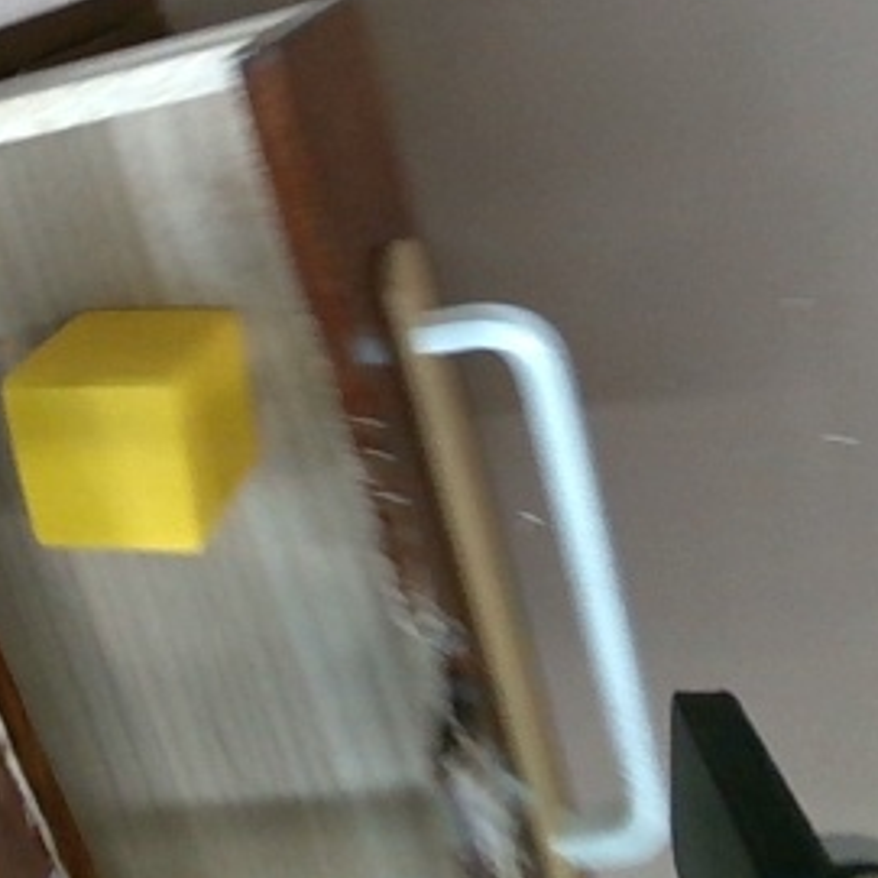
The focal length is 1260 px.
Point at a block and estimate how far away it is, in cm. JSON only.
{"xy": [127, 429], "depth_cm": 30.1}
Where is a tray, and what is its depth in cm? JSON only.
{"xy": [221, 711], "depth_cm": 37.9}
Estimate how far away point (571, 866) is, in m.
0.374
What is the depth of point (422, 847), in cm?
37.8
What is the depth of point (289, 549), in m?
0.354
